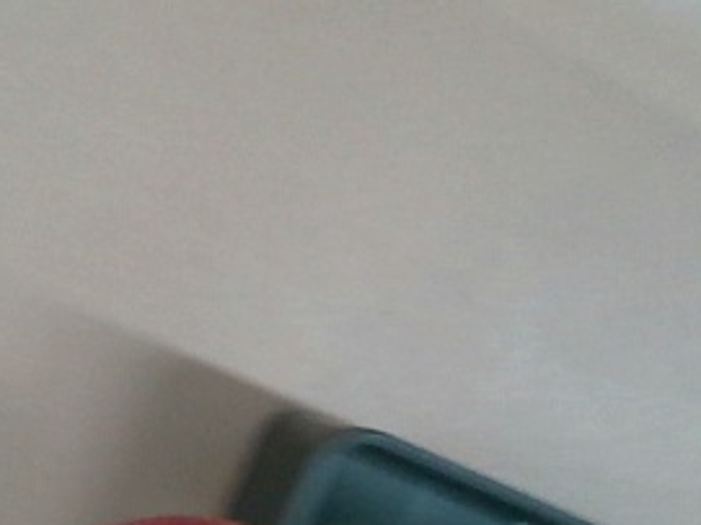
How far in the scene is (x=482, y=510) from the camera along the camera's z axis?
36.3cm

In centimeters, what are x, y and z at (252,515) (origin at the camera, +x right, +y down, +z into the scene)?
(-3.4, 8.9, 34.3)

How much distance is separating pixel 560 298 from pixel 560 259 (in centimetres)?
1.4

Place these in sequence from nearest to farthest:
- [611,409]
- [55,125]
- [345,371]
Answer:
[55,125] < [345,371] < [611,409]

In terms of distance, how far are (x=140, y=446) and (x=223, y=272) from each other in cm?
6.5

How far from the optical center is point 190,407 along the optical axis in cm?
33.7

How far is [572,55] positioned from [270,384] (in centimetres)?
15.8

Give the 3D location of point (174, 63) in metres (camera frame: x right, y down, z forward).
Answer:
(-0.059, -0.065, 0.336)

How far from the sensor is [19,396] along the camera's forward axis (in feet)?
1.06

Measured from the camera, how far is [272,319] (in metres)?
0.34

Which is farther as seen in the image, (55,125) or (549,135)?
(549,135)

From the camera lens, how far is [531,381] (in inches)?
14.58

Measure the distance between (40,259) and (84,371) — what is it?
40mm

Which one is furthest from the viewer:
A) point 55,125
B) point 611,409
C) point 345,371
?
point 611,409

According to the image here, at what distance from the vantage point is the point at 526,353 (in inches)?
14.56

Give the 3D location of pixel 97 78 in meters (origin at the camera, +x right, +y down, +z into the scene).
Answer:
(-0.083, -0.059, 0.329)

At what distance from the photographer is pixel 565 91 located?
37.2 cm

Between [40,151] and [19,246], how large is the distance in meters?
0.03

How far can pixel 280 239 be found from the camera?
345 mm

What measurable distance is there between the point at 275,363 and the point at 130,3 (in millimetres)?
128

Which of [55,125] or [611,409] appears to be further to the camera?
[611,409]

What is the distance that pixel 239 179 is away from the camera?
0.34 metres
